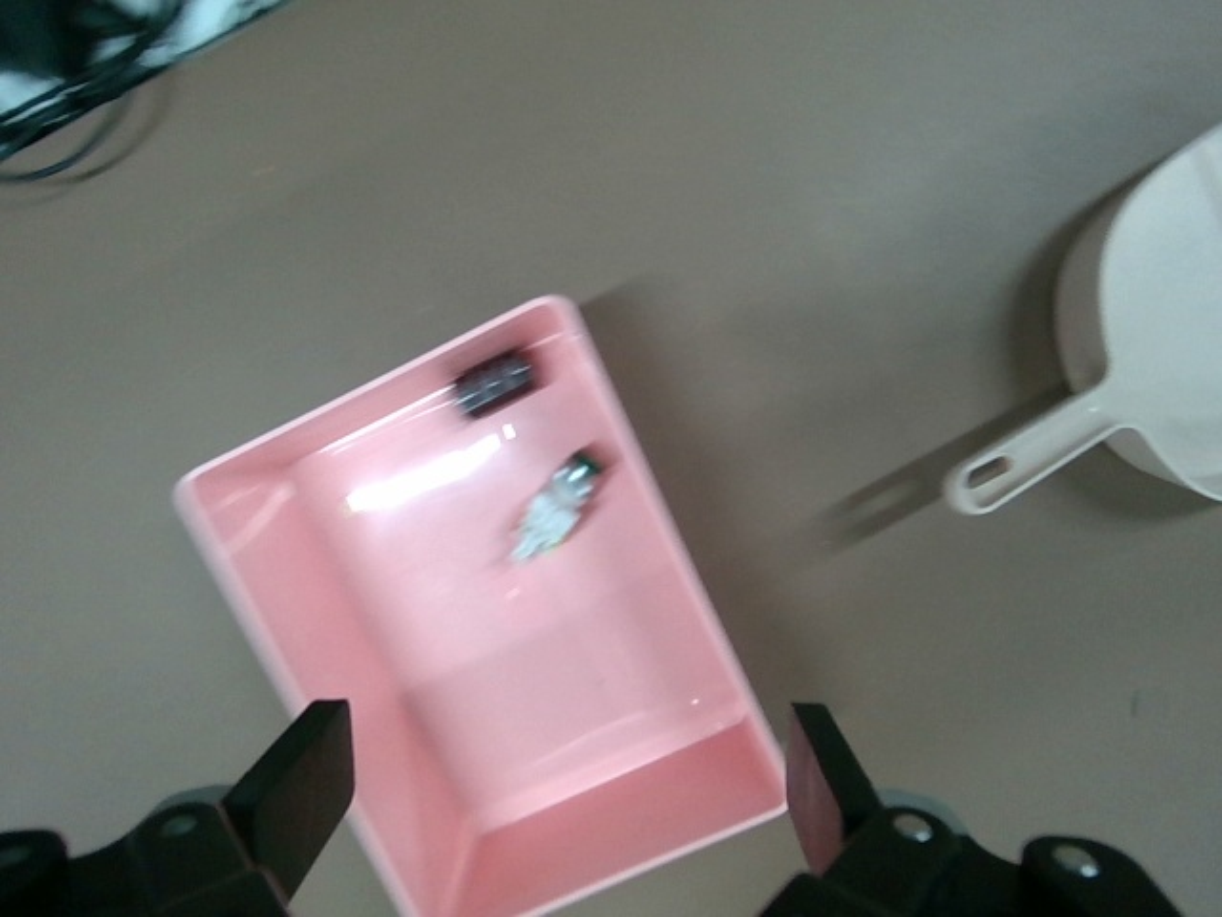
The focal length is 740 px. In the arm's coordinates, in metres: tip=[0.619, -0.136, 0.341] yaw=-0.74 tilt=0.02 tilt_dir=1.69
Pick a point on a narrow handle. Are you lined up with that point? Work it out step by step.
Narrow handle: pixel (1020, 459)
Where the gripper would land: (611, 520)
Error right in the picture: about 0.243 m
Error up in the picture: about 0.043 m
Picture right, in the arm's axes = (cos(yaw), sin(yaw)) = (cos(-0.74), sin(-0.74)) = (0.738, -0.674)
Picture up, in the arm's axes = (-sin(yaw), cos(yaw)) = (0.674, 0.738)
Move = error right * picture right + error up * picture up = 0.243 * (0.738, -0.674) + 0.043 * (0.674, 0.738) = (0.208, -0.132) m
New position = tip + move = (0.619, -0.136) + (0.208, -0.132) = (0.827, -0.268) m
Length of the move = sqrt(0.208^2 + (-0.132)^2) = 0.246 m
Lined up (within 0.02 m)? 0.246 >= 0.02, so no
